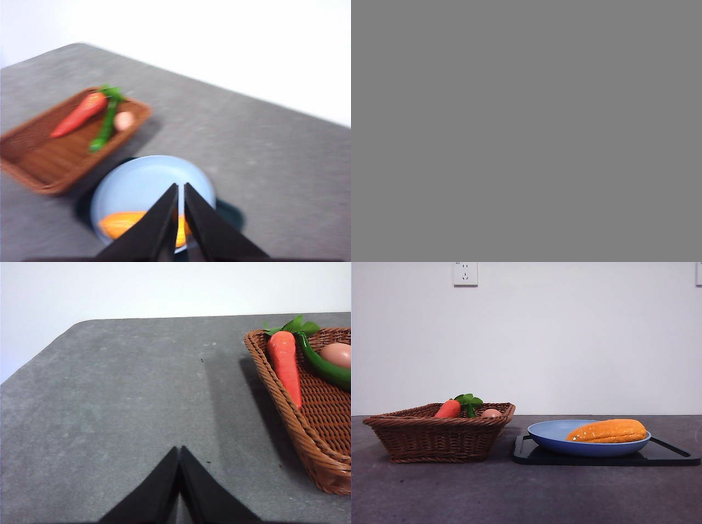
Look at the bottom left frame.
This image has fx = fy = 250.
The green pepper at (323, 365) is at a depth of 36.2 centimetres.
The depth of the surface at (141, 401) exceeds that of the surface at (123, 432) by 5.5 centimetres.
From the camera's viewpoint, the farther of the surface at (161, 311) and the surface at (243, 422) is the surface at (161, 311).
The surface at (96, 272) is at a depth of 64.5 centimetres.
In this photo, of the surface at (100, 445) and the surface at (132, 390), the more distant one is the surface at (132, 390).
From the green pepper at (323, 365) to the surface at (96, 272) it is 57.6 centimetres.
